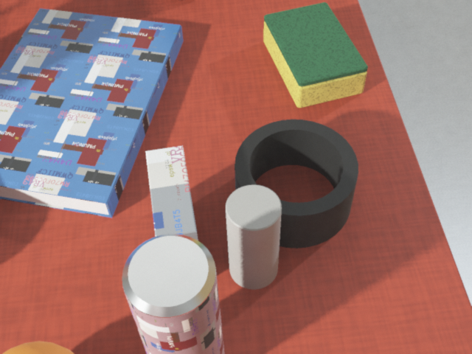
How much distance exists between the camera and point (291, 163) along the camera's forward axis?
55.6cm

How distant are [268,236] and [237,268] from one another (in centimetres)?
5.2

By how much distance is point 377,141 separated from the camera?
57.3cm

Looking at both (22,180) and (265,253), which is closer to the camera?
(265,253)

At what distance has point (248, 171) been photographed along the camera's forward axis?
494 millimetres

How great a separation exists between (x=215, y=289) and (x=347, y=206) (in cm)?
18.0

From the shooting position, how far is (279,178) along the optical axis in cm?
54.9

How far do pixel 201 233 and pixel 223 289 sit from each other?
0.056 m

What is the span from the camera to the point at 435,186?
1.669 m

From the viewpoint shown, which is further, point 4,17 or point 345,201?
point 4,17

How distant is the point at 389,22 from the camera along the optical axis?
2100mm

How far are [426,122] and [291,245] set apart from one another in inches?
56.19

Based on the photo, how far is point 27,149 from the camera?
54.9 cm

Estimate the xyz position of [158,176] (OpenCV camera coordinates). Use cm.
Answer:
(-5.7, 0.0, 45.6)

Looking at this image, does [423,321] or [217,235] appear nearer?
[423,321]

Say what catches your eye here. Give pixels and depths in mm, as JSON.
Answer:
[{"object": "sponge", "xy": [314, 54], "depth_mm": 596}]

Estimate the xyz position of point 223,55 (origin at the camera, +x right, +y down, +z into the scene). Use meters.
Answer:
(-0.013, -0.129, 0.651)

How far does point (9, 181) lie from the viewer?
52.7 centimetres
